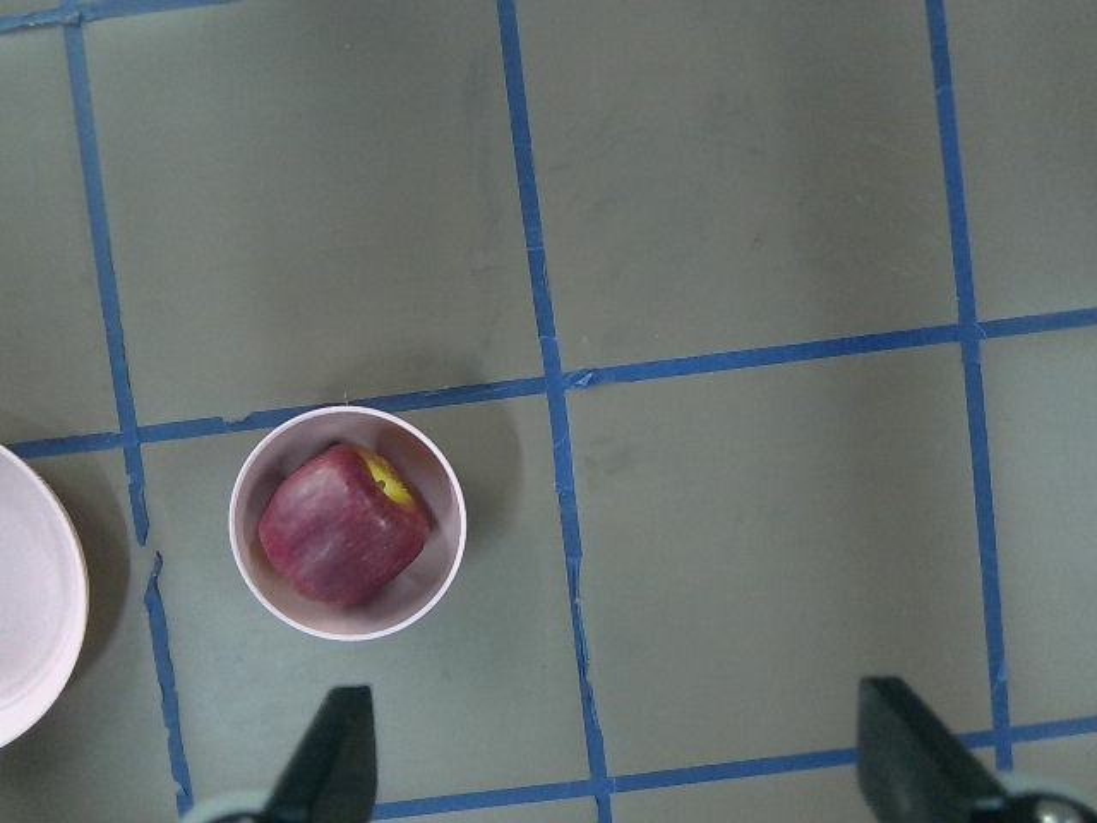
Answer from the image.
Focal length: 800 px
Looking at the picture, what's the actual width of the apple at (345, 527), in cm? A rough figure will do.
8 centimetres
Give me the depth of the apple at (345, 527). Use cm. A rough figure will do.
39 centimetres
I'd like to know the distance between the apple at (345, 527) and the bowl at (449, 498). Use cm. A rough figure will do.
6 centimetres
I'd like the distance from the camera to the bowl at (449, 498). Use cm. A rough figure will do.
43 centimetres
